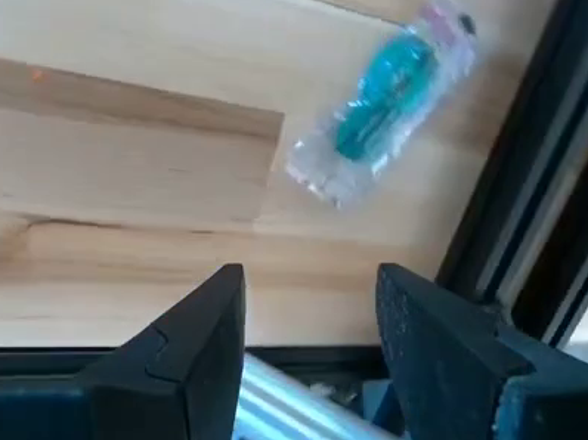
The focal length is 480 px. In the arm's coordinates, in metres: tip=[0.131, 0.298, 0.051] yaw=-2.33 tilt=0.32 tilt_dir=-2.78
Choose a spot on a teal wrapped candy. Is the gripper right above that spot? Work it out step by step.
Teal wrapped candy: at (389, 90)
Where the gripper would land: (253, 173)
Offset right in the picture ≈ 0.047 m
Offset up in the picture ≈ 0.025 m
Picture right, in the arm's axes = (cos(yaw), sin(yaw)) = (cos(-2.33), sin(-2.33)) = (-0.688, -0.725)
Picture up, in the arm's axes = (-sin(yaw), cos(yaw)) = (0.725, -0.688)
Move = offset right × picture right + offset up × picture up = 0.047 × (-0.688, -0.725) + 0.025 × (0.725, -0.688) = (-0.014, -0.051) m
Target = tip + move = (0.131, 0.298) + (-0.014, -0.051) = (0.117, 0.247) m
Distance to move = √((-0.014)² + (-0.051)²) = 0.053 m
Lined up (within 0.02 m)? 0.053 ≥ 0.02, so no
